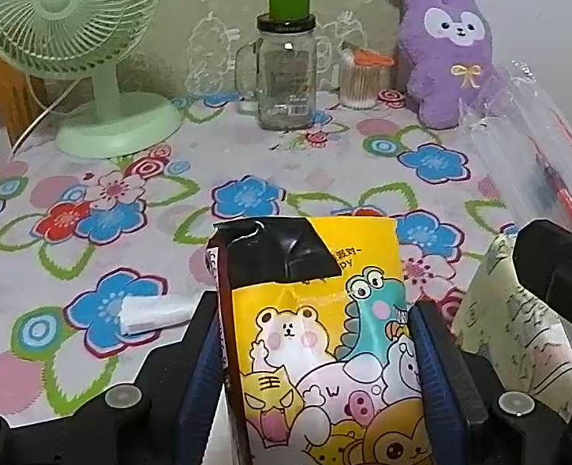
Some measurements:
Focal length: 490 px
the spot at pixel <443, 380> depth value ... 8.5 centimetres
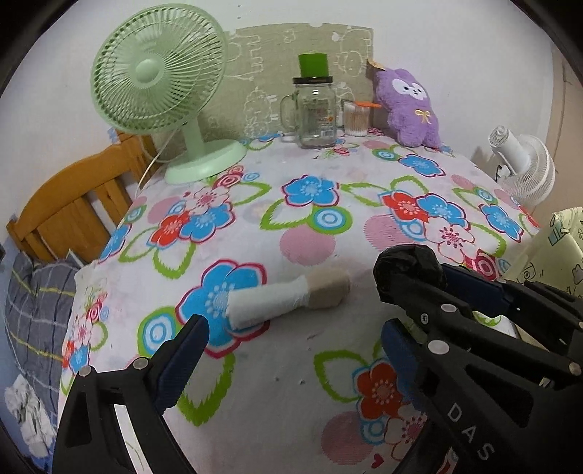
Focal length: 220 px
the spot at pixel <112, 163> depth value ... 39.2 centimetres
